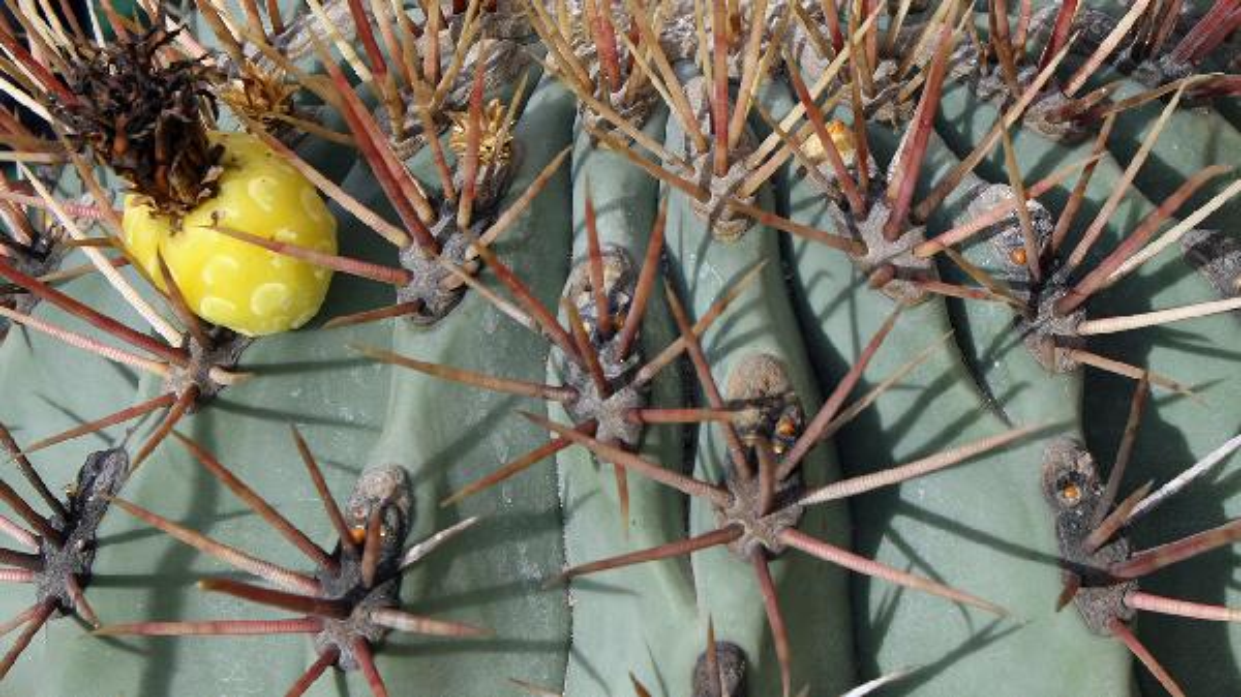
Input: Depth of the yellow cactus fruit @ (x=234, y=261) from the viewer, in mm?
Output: 240
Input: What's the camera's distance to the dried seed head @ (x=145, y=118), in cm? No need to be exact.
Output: 23
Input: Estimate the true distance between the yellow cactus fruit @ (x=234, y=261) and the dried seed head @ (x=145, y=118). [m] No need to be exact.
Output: 0.02
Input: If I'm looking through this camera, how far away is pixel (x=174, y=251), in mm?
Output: 240
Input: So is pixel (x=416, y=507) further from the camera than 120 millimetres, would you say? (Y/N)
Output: Y.
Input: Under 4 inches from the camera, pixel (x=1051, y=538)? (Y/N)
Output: N.
